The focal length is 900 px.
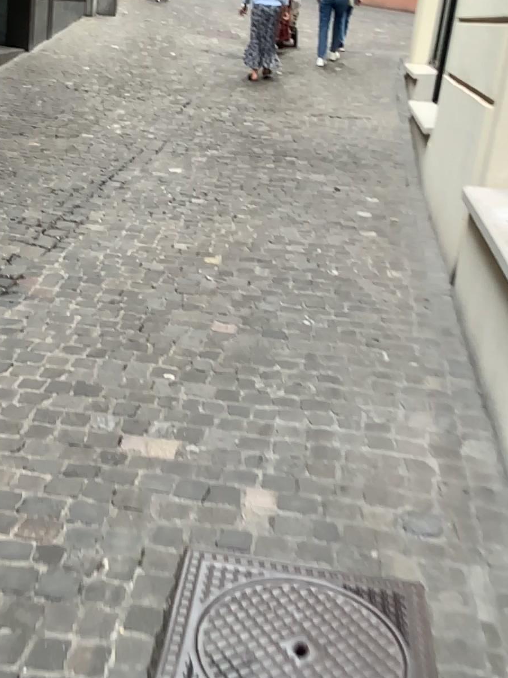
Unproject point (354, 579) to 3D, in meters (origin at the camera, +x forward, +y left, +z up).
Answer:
(2.29, -0.25, -0.59)

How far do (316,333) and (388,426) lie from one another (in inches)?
31.0

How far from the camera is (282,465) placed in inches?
108

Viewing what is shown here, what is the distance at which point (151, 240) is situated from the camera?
15.4 ft

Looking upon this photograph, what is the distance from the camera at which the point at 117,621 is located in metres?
2.04

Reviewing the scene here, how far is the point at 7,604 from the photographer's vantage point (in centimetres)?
204

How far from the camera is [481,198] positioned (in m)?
3.90

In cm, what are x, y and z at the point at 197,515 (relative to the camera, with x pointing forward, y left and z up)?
(244, 15, -47)

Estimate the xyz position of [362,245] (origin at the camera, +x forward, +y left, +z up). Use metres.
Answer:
(4.93, -0.60, 0.52)

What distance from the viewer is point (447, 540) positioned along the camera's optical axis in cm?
248

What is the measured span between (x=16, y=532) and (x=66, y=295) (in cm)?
173

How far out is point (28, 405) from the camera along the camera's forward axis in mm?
2930

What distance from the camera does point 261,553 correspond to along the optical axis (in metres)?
2.33

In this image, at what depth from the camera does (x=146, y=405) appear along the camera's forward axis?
3.01m
